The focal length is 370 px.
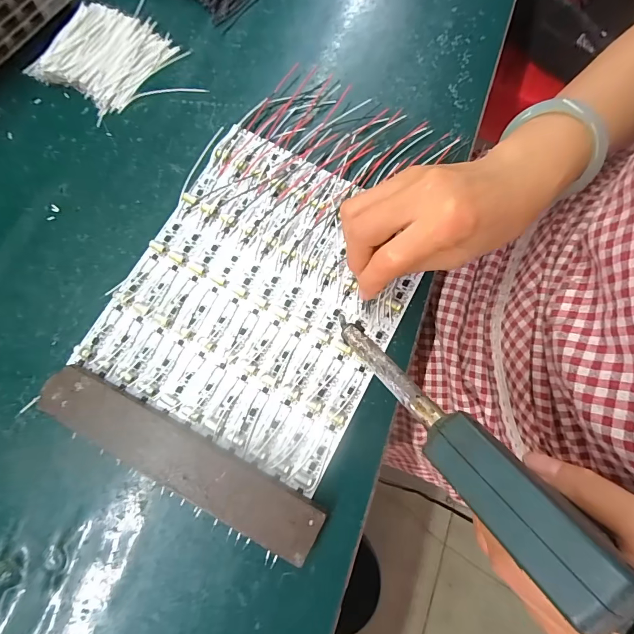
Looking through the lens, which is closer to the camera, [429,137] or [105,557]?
[105,557]

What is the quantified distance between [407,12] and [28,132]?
353mm

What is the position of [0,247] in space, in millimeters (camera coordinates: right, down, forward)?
(-243, -53, 281)

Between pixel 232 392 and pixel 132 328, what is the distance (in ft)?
0.287

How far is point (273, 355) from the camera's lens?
0.267 m

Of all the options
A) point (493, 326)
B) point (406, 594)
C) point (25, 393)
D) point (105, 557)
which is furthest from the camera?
point (406, 594)

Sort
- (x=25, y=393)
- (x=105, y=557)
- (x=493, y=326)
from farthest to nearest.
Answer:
(x=493, y=326) → (x=25, y=393) → (x=105, y=557)

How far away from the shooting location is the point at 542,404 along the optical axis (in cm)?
27.7

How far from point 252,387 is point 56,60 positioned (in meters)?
0.321

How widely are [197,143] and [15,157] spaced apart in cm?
14.6

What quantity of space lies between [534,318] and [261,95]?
11.45 inches

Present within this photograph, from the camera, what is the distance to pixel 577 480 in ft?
0.598

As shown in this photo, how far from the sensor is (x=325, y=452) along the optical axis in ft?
0.827

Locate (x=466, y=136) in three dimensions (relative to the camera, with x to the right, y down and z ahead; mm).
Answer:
(127, -155, 313)

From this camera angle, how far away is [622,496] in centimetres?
17.2

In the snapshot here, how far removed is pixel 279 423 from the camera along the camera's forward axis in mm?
255

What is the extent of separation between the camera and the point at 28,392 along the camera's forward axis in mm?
256

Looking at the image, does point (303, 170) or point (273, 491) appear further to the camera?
point (303, 170)

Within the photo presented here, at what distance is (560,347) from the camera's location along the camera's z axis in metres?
0.230

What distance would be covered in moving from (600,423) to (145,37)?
0.454m

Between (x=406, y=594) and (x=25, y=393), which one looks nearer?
(x=25, y=393)

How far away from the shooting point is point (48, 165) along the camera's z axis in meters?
0.298

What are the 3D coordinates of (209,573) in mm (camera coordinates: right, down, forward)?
(-69, 163, 233)
